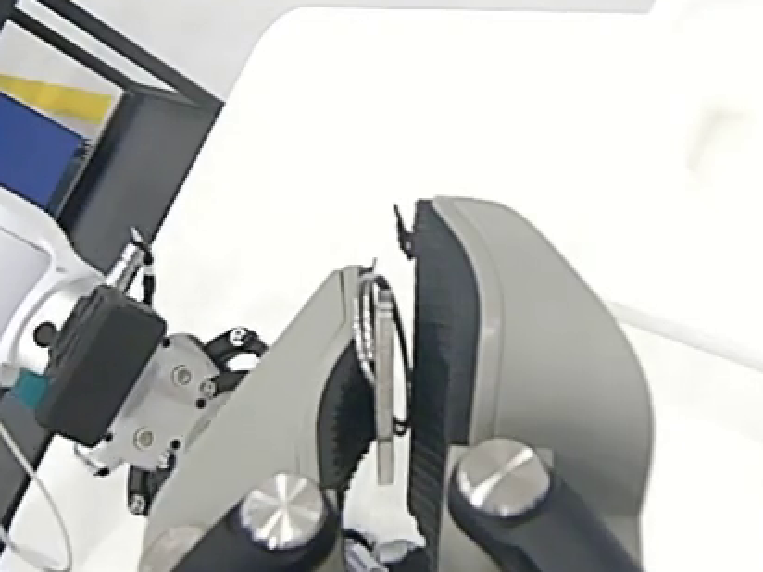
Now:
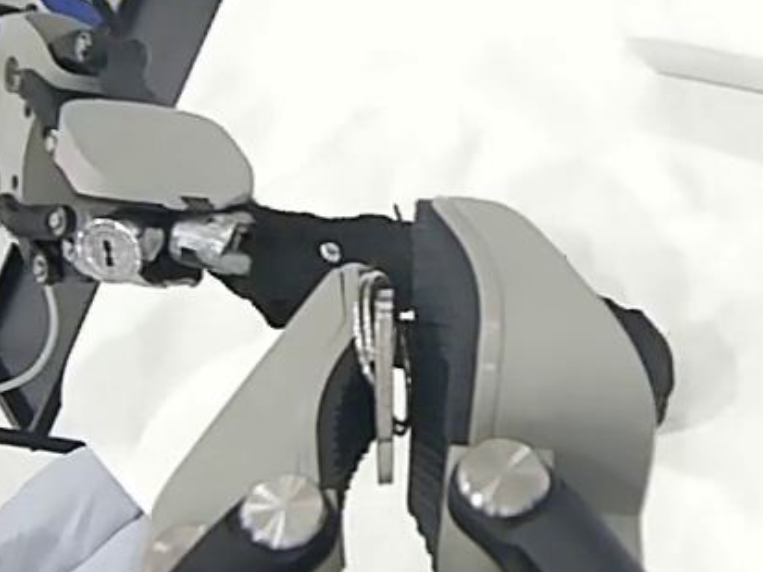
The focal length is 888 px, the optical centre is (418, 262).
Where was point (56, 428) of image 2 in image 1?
[0, 566]
